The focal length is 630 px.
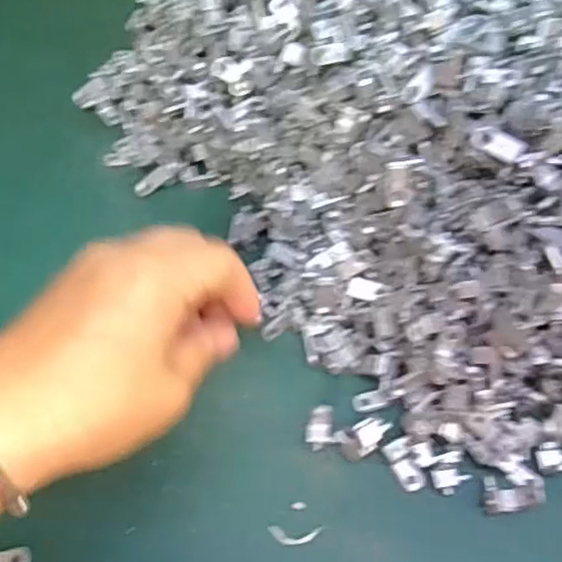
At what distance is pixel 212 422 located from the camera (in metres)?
0.32

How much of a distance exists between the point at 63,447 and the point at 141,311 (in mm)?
50

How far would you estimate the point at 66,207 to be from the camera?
15.05 inches

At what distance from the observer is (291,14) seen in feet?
1.12

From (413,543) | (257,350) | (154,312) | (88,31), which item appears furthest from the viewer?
(88,31)

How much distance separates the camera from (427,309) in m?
0.31

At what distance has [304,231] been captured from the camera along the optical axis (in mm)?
349

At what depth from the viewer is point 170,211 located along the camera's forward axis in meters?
0.39

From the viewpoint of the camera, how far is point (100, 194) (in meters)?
0.39

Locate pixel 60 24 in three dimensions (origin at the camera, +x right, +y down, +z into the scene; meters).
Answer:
(-0.169, -0.197, 0.477)

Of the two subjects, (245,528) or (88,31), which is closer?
(245,528)

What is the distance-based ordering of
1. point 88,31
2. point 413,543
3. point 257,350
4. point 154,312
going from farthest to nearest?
point 88,31
point 257,350
point 413,543
point 154,312

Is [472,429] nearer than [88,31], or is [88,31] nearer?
[472,429]

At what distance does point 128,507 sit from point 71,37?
0.35 meters

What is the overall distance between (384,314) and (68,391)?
16.7 cm

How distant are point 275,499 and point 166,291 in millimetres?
131

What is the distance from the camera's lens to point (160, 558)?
0.29 m

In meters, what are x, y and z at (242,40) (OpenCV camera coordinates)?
(-0.021, -0.134, 0.347)

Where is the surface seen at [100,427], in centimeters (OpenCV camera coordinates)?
(-5.9, 4.7, 20.6)

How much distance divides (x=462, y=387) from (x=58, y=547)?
202 mm

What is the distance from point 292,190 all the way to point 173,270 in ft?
0.48

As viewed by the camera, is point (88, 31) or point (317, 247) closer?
point (317, 247)

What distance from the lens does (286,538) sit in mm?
292
